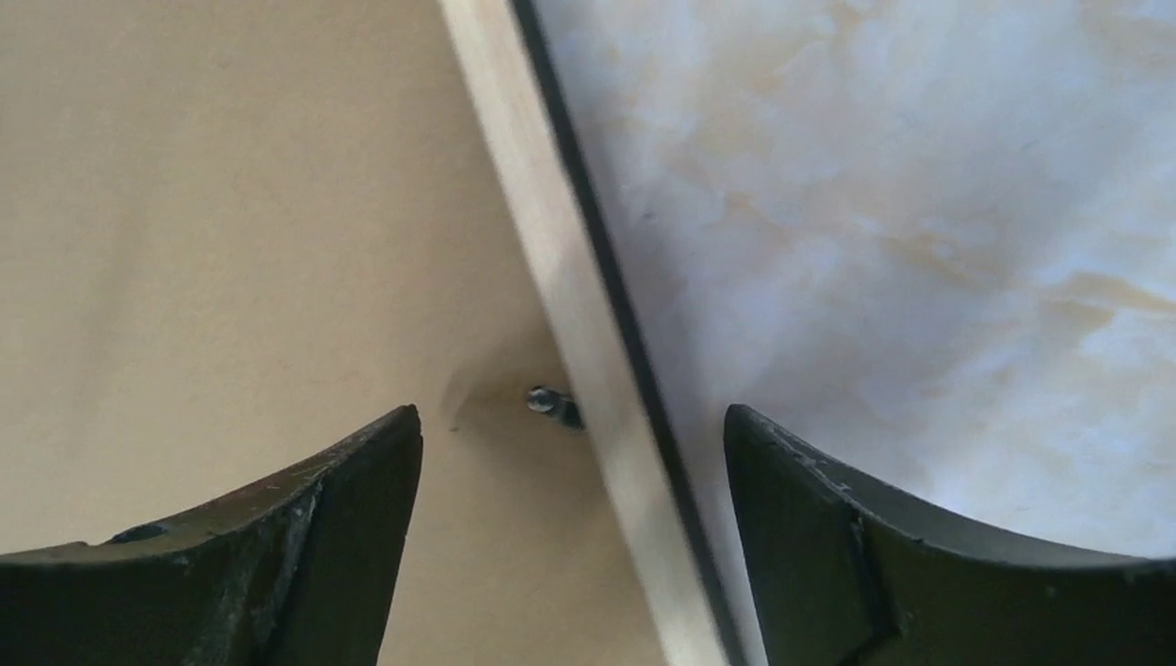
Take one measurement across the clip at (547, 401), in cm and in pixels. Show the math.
Physical size ≈ 1.5 cm
Edge pixels: (528, 392), (580, 416)
Apparent size = √((580 - 528)² + (416 - 392)²) = 57 px
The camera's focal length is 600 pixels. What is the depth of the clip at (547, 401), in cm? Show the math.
Depth = focal length · physical size / apparent size = 600 · 1.5 / 57 = 15.8 cm
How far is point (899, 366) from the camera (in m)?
0.137
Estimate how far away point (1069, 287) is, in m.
0.124
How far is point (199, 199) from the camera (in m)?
0.177
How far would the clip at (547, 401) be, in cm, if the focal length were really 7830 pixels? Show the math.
Depth = focal length · physical size / apparent size = 7830 · 1.5 / 57 = 206.1 cm
